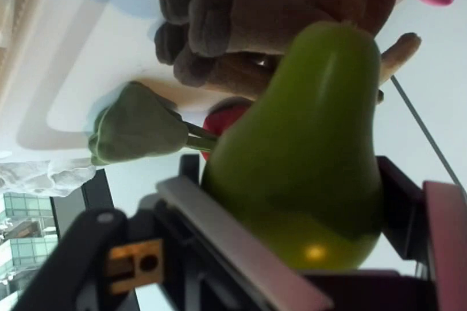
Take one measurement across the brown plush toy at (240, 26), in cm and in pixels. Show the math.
Physical size ≈ 13.5 cm
Edge pixels: (156, 33), (389, 14)
Apparent size = √((389 − 156)² + (33 − 14)²) = 234 px
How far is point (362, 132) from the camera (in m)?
0.134
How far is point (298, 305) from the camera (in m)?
0.072
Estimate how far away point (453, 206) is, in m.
0.118
